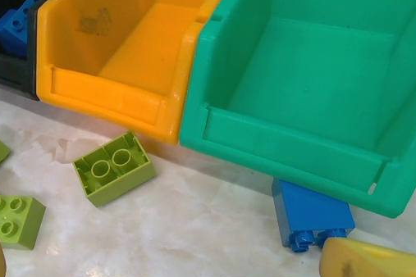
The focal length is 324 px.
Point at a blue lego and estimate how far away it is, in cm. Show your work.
Location: (308, 215)
Endpoints: (277, 217), (346, 203)
Apparent size = √((346 − 277)² + (217 − 203)²) = 70 px
True size ≈ 3.7 cm
Distance = focal length × true size ÷ apparent size = 324 × 3.7 ÷ 70 = 17.1 cm
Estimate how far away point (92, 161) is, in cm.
23.0
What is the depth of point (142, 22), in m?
0.323
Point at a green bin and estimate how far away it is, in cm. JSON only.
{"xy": [292, 139], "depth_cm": 17.1}
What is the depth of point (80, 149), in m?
0.258
